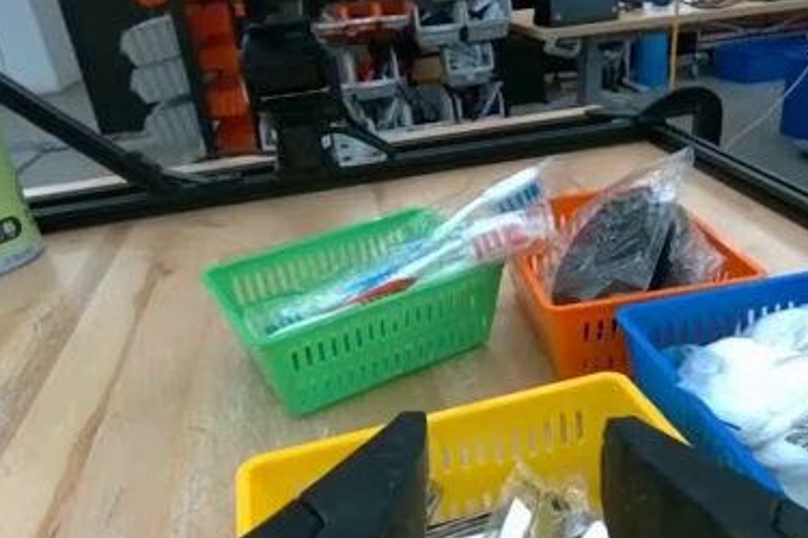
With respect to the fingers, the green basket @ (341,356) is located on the left.
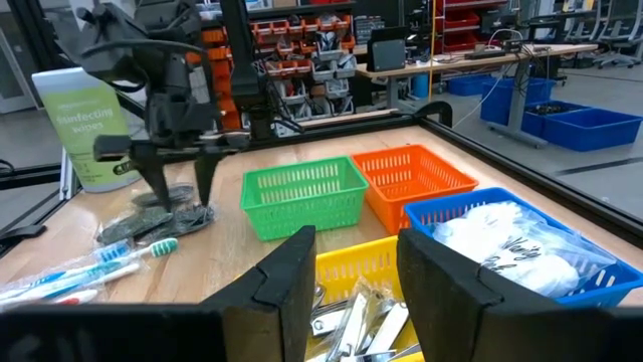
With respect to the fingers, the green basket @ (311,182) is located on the left.
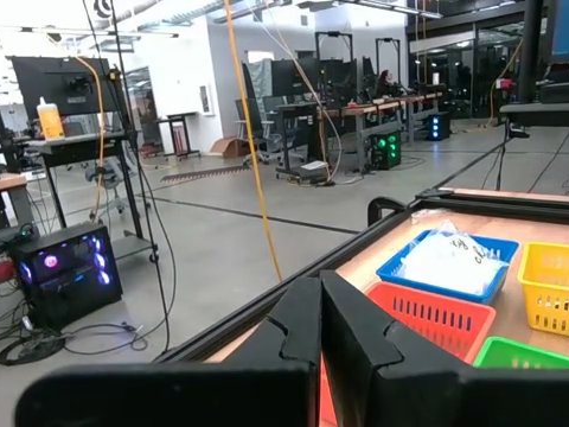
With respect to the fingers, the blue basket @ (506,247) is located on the right.
